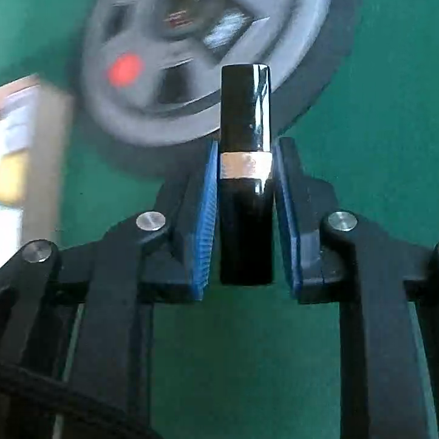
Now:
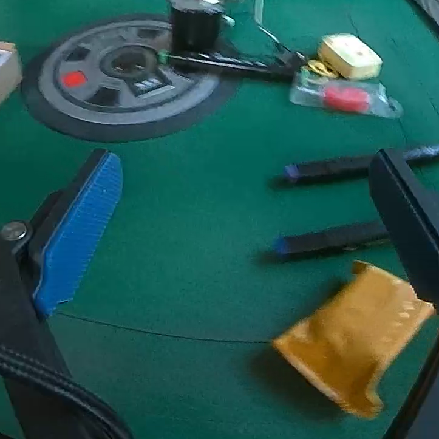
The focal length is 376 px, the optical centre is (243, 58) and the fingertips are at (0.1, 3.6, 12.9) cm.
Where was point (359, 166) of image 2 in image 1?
out of view
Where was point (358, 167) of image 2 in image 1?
out of view
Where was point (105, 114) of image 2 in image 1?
[184, 120]
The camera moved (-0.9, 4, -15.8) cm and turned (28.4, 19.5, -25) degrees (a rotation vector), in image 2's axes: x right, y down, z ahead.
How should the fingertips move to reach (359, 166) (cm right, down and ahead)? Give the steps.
Same point in image 1: out of view, so can't triangulate
Depth by eye ≈ 25.9 cm
Right of the camera ≈ 8.5 cm
Down from the camera ≈ 7.9 cm
From the fingertips = (right, down, depth) - fingertips = (8.5, 7.9, 25.9) - (0.1, 3.6, 12.9) = (8.4, 4.3, 13.0) cm
Would closing now pinch that exact spot? no
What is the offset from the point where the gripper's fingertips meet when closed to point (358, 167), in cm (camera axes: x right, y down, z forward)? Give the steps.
Same point in image 1: out of view, so can't triangulate
Depth by eye ≈ 25.8 cm
Right of the camera ≈ 8.4 cm
Down from the camera ≈ 7.9 cm
From the fingertips = (right, down, depth) - fingertips = (8.4, 7.9, 25.8) - (0.1, 3.6, 12.9) = (8.3, 4.3, 12.9) cm
Would closing now pinch that exact spot? no
